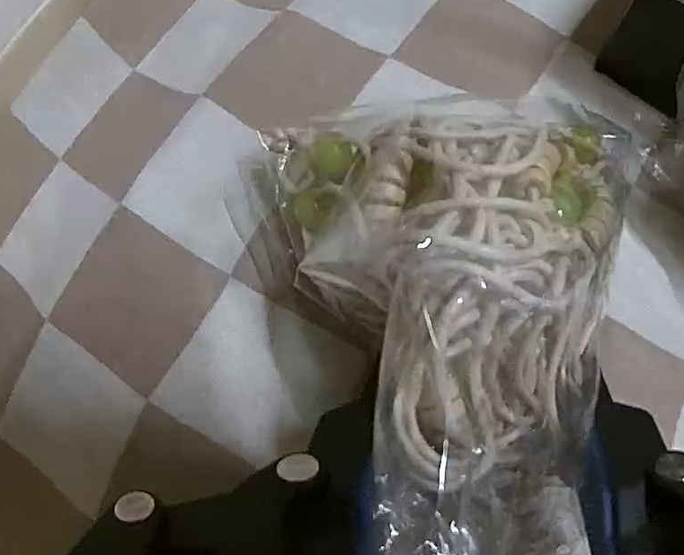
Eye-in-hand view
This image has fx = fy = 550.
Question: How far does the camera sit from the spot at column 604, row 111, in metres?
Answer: 0.142 metres

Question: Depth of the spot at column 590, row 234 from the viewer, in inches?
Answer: 3.5 inches

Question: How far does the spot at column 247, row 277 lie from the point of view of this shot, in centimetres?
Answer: 14.0 centimetres

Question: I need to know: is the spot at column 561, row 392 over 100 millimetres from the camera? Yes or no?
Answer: no

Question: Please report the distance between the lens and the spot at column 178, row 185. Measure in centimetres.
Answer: 15.0 centimetres

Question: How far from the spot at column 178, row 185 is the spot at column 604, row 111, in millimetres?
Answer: 125 millimetres

